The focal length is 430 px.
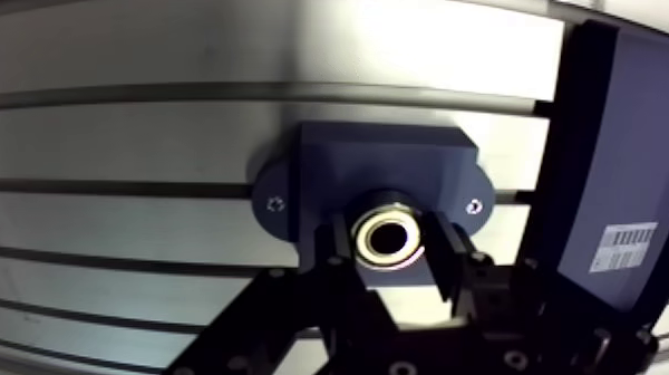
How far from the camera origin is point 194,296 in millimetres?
234

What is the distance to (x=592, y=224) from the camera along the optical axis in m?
0.221

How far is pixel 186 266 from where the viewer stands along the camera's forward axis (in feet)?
0.752

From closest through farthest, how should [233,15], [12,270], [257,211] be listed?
[233,15] → [257,211] → [12,270]

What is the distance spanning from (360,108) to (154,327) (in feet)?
0.620

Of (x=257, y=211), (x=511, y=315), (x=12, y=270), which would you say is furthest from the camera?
(x=12, y=270)

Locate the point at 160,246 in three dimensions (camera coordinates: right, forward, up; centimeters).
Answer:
(-9.4, 21.6, -3.2)

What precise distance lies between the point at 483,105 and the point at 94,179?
199 millimetres

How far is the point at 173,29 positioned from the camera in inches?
6.50

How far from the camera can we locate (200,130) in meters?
0.188

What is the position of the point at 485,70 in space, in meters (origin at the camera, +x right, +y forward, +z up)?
(0.069, 0.182, 0.053)

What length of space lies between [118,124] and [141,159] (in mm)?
20

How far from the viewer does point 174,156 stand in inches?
7.60

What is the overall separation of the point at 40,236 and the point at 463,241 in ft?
0.750

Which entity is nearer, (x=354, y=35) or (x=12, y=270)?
(x=354, y=35)

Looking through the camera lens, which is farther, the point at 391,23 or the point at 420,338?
the point at 391,23

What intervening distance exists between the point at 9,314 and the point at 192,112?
226mm

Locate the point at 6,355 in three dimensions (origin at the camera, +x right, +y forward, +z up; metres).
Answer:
(-0.277, 0.264, -0.144)

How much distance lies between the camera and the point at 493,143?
0.200m

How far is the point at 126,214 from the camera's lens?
20.7cm

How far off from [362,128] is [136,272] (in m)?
0.152

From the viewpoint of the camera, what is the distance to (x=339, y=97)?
19.0cm
